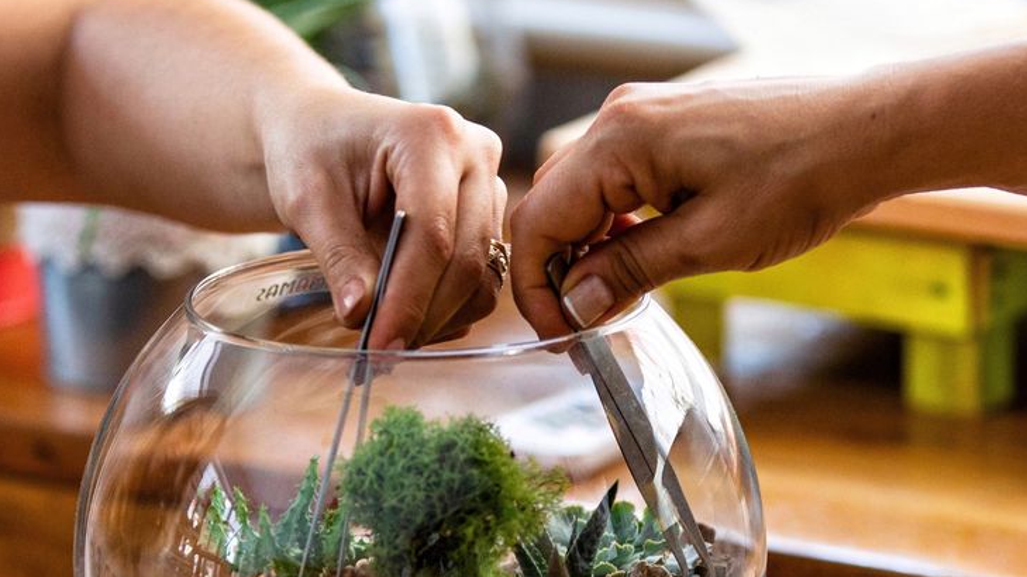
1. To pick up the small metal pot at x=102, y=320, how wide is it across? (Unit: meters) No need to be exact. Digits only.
0.1
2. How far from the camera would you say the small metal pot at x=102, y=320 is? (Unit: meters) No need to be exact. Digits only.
1.7
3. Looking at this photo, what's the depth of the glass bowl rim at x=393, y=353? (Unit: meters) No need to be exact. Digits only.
1.1
